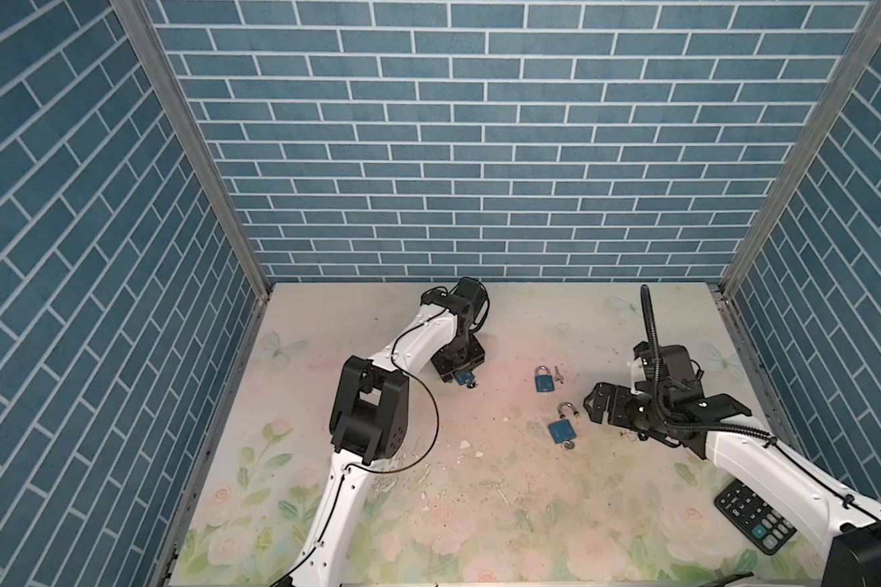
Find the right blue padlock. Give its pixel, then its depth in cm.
(562, 431), 97.3 cm
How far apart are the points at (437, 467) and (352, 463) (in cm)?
29.8
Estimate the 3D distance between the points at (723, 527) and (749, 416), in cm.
37.7
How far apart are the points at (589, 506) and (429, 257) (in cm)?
67.5
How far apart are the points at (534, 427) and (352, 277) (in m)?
0.611
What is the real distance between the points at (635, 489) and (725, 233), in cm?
65.0
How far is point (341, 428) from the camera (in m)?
0.671
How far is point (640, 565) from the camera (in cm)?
82.7
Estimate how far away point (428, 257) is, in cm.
120.4
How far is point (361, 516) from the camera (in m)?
0.882
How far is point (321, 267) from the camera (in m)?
1.232
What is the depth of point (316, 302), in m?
1.216
